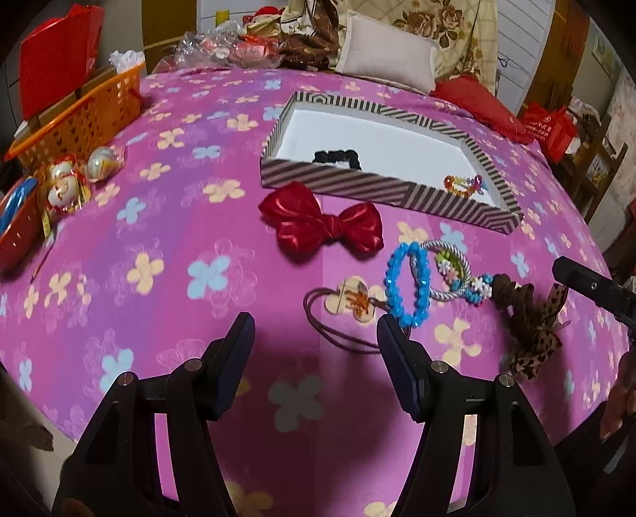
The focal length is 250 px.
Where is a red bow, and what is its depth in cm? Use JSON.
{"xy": [292, 208], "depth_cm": 19.8}
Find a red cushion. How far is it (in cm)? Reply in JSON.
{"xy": [464, 92], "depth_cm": 61.3}
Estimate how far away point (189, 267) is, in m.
0.18
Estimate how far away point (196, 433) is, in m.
0.05
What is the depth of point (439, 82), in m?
0.71
